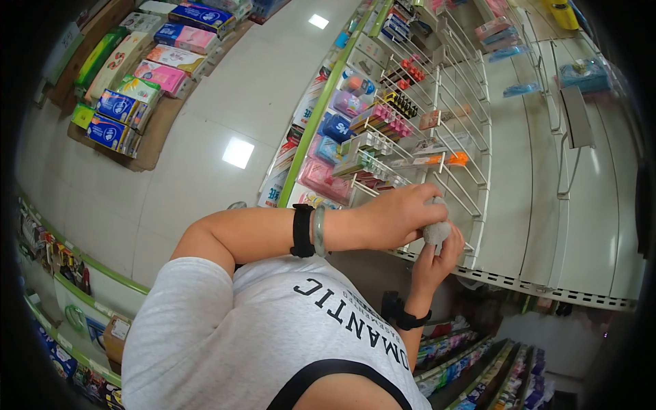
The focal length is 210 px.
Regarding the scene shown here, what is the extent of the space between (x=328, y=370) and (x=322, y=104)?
1.02 meters

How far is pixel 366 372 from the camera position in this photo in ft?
0.55

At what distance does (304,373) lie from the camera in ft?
0.44

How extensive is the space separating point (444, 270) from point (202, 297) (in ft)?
1.12

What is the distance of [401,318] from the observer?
1.163 ft

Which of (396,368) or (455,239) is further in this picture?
(455,239)

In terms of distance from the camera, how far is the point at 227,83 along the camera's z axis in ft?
3.62

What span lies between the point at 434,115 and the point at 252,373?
0.78 m

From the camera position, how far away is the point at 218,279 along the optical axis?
18.8cm

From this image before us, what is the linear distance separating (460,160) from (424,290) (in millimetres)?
306

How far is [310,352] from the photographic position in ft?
0.51

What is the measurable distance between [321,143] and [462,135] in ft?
1.89

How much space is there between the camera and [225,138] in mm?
1128

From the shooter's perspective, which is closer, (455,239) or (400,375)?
(400,375)

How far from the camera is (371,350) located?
0.21m

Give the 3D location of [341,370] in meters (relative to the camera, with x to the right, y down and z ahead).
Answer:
(0.009, 0.159, 0.157)

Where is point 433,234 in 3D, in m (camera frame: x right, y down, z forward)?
(0.137, 0.039, 0.259)

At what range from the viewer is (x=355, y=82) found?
3.051ft

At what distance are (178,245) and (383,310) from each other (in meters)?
0.39

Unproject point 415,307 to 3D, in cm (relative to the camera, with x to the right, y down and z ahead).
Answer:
(15.0, 18.4, 32.4)
